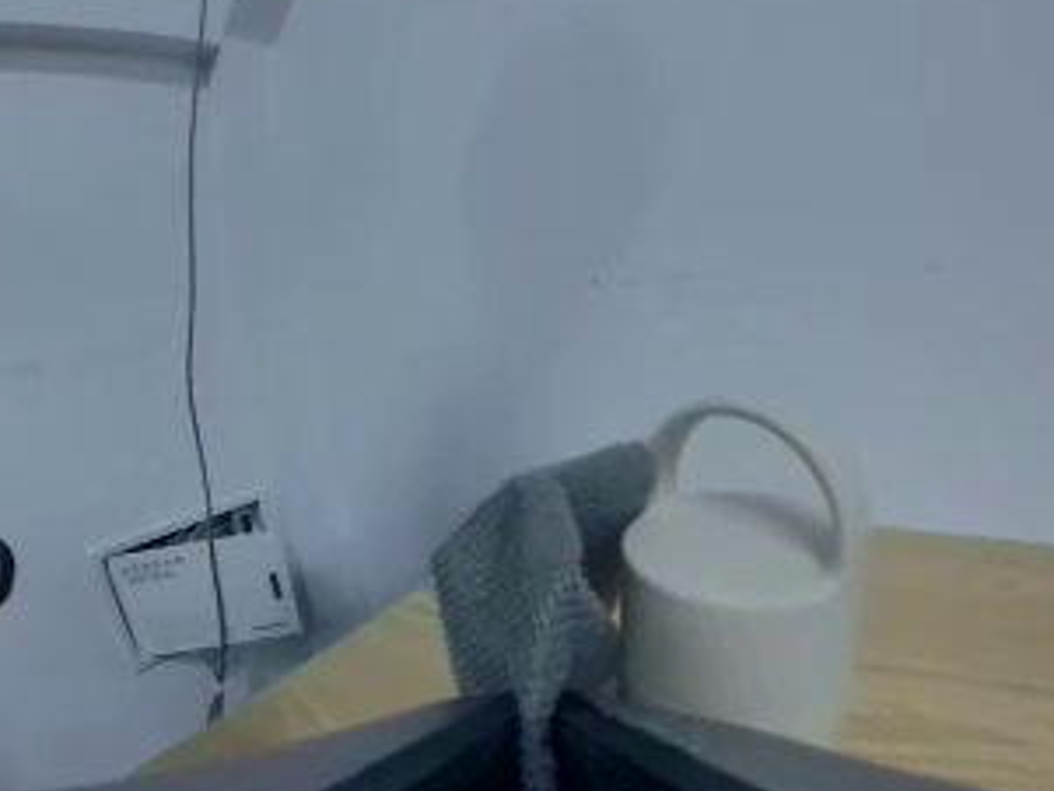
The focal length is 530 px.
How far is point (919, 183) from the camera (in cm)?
35.8
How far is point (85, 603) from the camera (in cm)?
65.5
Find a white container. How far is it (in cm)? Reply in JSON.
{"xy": [747, 596], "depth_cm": 9.6}
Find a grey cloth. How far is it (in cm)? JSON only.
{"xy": [523, 568], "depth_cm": 9.4}
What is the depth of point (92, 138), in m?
0.60
